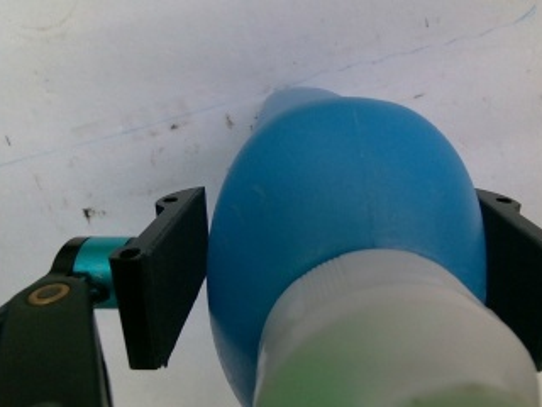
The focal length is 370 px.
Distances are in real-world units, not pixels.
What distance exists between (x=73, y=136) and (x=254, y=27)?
0.120 m

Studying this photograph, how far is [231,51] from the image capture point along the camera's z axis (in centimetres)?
20.4

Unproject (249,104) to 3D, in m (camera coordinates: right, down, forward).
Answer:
(-0.012, -0.057, 0.212)

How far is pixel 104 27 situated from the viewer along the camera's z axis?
203 millimetres

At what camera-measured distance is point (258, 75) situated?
0.208 meters

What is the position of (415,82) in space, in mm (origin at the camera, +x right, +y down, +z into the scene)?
(84, -70, 206)

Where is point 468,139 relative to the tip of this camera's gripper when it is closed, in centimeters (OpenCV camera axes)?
(10.1, -4.1, 10.3)

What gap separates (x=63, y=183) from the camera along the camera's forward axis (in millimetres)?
227

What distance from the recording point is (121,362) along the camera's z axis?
262 mm

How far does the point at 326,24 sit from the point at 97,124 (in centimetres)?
14.0

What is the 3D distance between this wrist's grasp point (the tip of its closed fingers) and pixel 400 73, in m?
0.134

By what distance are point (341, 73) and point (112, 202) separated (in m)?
0.156

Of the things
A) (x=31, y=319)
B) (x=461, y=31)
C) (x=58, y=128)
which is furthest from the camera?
(x=58, y=128)

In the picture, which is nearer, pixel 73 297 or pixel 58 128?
pixel 73 297

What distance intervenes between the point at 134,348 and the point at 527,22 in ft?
0.807

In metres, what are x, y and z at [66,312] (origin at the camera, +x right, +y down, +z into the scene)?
(-0.034, 0.018, 0.064)

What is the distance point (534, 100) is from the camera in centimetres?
20.6

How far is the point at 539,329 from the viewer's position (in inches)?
2.82

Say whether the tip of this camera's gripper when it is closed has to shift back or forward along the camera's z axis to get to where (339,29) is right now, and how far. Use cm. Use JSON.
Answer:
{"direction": "forward", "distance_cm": 8.9}

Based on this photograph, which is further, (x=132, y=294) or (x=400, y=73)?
(x=400, y=73)

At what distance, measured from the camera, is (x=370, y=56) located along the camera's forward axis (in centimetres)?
20.3

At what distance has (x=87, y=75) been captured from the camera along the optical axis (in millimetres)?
210

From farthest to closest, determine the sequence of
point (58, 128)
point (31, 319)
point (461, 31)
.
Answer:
point (58, 128)
point (461, 31)
point (31, 319)

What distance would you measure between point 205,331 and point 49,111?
16.5cm

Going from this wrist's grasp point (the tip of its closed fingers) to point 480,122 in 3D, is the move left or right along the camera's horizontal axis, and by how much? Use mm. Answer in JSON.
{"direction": "right", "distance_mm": 107}

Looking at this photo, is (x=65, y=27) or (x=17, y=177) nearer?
(x=65, y=27)

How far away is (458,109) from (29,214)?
26.4 centimetres
